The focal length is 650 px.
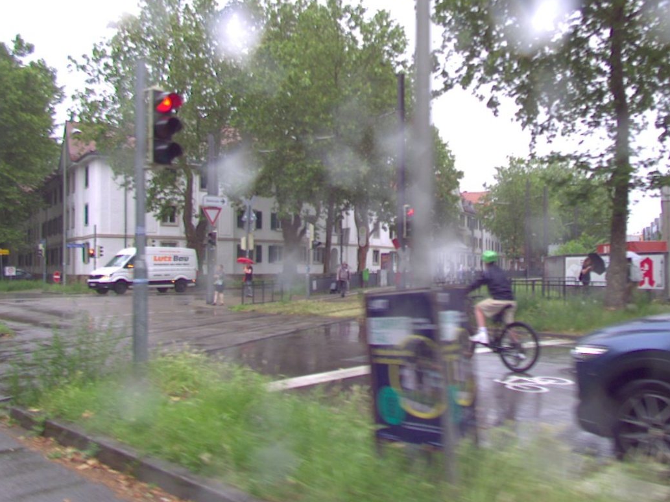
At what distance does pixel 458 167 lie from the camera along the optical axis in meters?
58.7

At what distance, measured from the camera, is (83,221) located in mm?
55359

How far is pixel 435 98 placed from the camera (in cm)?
365

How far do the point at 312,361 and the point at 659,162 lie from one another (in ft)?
60.2

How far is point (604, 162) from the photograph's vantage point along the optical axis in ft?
50.0

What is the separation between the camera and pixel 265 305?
22.7 meters

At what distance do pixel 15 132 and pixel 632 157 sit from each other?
49.0 meters

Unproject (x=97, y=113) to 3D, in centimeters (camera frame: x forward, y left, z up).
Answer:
(4113, 1423, 808)

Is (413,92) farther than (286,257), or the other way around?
(286,257)

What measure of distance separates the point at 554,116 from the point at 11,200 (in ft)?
158

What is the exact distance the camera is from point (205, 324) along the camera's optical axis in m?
16.2

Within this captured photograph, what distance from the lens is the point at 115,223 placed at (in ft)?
171

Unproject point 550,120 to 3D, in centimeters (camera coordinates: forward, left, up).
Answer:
(1931, -665, 389)

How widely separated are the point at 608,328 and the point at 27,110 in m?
58.0

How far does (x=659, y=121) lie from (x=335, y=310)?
1097 centimetres

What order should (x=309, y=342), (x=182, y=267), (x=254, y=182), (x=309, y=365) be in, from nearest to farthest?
(x=309, y=342) < (x=309, y=365) < (x=254, y=182) < (x=182, y=267)

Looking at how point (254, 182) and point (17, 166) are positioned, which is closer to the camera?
point (254, 182)

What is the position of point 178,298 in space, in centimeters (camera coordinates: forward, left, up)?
(3824, 880, -265)

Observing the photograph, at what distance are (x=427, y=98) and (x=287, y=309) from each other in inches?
697

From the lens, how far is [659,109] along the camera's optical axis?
1829 cm

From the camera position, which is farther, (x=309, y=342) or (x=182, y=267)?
(x=182, y=267)

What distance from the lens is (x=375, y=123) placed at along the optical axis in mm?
38005

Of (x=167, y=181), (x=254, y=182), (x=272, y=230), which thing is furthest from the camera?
(x=272, y=230)
